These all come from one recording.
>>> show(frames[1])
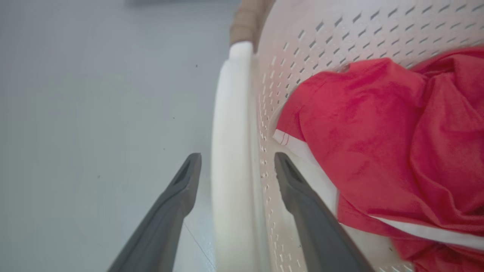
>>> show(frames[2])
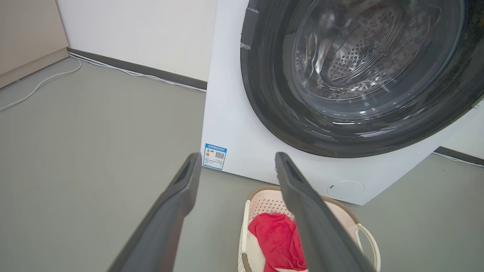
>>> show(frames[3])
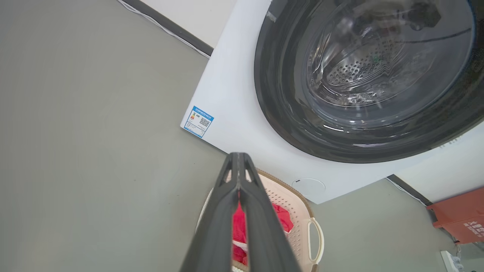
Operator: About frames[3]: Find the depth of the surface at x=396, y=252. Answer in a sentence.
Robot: The estimated depth of the surface at x=396, y=252 from the camera is 78.9 cm.
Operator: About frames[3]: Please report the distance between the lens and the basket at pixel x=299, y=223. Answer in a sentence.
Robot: From where the picture was taken, the basket at pixel x=299, y=223 is about 52.2 cm away.
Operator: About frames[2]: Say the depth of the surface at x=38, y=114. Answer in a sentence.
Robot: Seen from the camera, the surface at x=38, y=114 lies at a depth of 67.6 cm.
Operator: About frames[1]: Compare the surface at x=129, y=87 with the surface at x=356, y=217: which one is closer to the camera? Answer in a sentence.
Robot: Comparing the surface at x=129, y=87 with the surface at x=356, y=217, the nearer to the camera is the surface at x=356, y=217.
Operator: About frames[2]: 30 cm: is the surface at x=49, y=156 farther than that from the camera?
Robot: Yep.
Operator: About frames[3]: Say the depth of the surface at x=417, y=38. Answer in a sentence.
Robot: In camera coordinates, the surface at x=417, y=38 has a depth of 33.9 cm.
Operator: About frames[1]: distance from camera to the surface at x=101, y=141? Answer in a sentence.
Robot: Measured from the camera, the surface at x=101, y=141 is 22.4 cm away.
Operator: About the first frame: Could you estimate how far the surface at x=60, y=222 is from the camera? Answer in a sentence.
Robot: The camera sees the surface at x=60, y=222 at a depth of 21.6 cm.
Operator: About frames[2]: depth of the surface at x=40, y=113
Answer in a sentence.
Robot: Looking through the camera, the surface at x=40, y=113 is about 68.5 cm away.
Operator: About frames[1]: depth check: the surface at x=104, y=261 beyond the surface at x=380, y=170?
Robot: Yep.
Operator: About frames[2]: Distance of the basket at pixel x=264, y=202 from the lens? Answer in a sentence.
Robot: The basket at pixel x=264, y=202 is at a depth of 50.1 cm.
